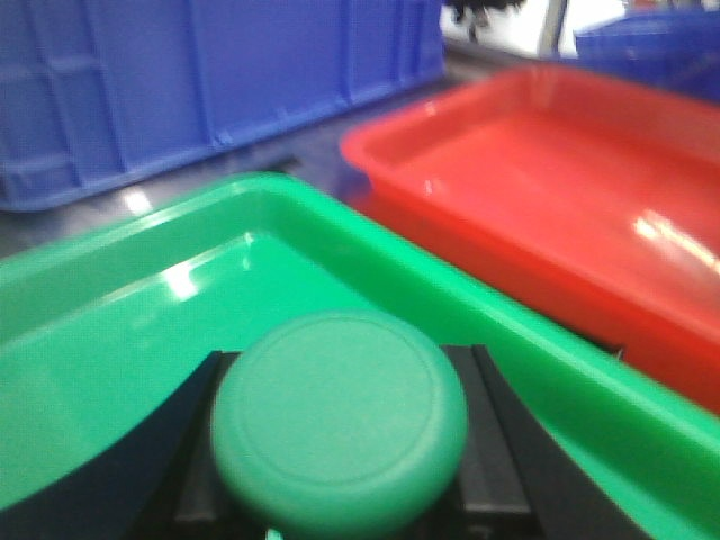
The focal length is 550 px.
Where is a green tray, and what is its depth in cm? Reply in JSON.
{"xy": [135, 327], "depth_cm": 26.7}
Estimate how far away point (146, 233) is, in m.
0.29
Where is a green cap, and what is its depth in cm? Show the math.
Position in the image: (339, 423)
Edges: (210, 425), (467, 425)
Apparent size = 467 - 210 = 257 px
Physical size ≈ 3.5 cm
Depth = focal length · physical size / apparent size = 550 · 3.5 / 257 = 7.5 cm
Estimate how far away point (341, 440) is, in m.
0.07
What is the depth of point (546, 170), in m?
0.39
